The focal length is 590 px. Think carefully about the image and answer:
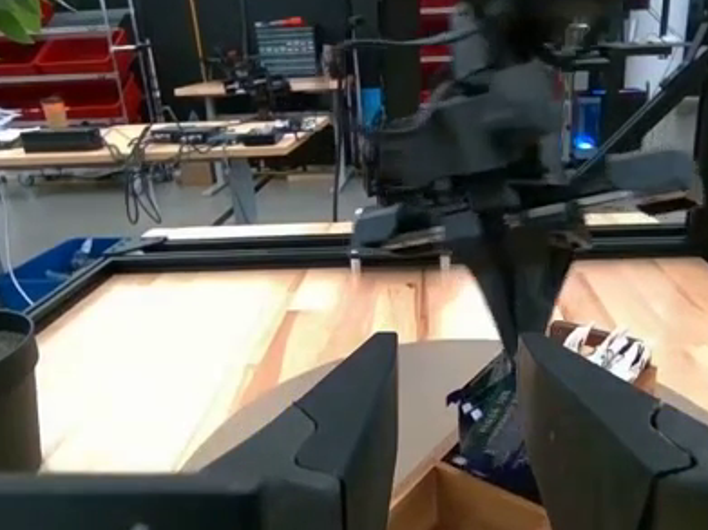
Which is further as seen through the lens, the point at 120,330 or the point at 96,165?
the point at 96,165

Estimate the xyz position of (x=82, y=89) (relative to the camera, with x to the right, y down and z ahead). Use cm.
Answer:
(-189.4, -123.6, 426.9)

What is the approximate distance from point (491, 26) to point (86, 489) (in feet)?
0.931

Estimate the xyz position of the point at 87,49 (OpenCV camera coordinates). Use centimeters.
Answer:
(-185.6, -151.6, 426.0)

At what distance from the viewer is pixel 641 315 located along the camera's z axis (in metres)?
0.545

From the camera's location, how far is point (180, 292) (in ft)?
2.263

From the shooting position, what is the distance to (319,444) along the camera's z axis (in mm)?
66

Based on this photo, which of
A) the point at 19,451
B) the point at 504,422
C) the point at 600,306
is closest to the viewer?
the point at 504,422

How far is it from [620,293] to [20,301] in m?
2.644

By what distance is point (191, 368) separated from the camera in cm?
52.9

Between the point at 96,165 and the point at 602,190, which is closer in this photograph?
the point at 602,190

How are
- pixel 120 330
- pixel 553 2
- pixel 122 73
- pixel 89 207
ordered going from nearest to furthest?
pixel 553 2, pixel 120 330, pixel 89 207, pixel 122 73

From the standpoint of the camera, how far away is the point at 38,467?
42.0 centimetres

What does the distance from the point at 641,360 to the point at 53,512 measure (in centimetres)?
35.6

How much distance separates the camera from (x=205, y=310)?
64.1 cm

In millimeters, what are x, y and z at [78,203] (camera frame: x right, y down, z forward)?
(-1773, -401, 3958)

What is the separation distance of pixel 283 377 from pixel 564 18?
0.356 meters

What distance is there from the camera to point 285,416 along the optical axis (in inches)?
2.91

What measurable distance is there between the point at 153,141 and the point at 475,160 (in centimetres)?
207.5

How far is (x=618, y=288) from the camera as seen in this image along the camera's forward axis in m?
0.606

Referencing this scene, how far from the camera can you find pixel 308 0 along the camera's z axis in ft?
14.593

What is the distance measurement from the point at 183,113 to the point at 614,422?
4.671 meters

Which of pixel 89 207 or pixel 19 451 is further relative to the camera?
pixel 89 207
